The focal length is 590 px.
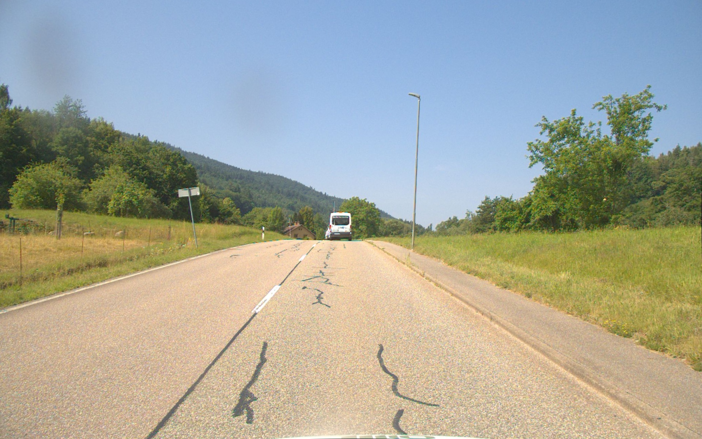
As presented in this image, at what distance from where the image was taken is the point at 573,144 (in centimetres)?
2596

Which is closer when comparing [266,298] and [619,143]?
[266,298]

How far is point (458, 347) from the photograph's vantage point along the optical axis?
730 cm

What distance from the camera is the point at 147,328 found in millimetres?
8047

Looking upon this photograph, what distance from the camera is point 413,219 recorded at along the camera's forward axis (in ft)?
98.8

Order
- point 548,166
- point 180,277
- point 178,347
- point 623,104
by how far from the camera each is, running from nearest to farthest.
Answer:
point 178,347 → point 180,277 → point 623,104 → point 548,166

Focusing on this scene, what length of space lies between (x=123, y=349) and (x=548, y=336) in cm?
517

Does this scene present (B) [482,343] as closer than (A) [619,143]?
Yes

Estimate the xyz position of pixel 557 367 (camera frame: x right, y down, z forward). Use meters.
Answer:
(2.13, 1.54, 6.29)

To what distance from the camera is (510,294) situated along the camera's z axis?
12112mm

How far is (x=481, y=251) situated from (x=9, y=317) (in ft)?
50.1

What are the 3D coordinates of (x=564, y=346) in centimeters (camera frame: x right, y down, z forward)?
(244, 146, 692)

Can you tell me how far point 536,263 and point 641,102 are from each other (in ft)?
51.8

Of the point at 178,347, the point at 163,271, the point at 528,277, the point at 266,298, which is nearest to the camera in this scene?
the point at 178,347

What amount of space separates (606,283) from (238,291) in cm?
712

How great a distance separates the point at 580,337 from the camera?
24.9 feet

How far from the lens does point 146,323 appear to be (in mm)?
8444

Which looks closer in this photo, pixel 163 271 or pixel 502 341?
pixel 502 341

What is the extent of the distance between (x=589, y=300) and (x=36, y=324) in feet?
27.6

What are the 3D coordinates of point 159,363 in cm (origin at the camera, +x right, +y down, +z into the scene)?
(-207, 148, 619)

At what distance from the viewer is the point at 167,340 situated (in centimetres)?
732

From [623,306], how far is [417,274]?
823 centimetres

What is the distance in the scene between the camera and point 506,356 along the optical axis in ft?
22.2
